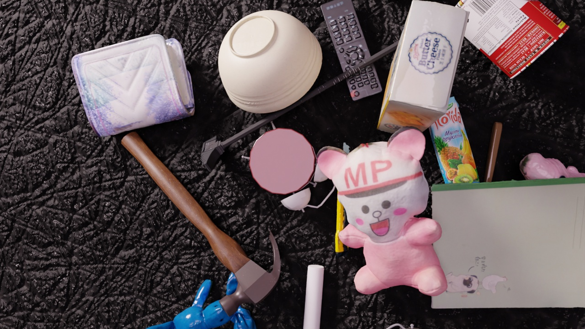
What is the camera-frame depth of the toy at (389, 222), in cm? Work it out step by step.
Opposite edges: (395, 132), (437, 295)
Real size across the line of sight: about 21.4 cm
Apparent size = sqrt((437 - 395)^2 + (295 - 132)^2) = 168 px
Focal length: about 420 px
Depth = focal length * real size / apparent size = 420 * 21.4 / 168 = 53.5 cm
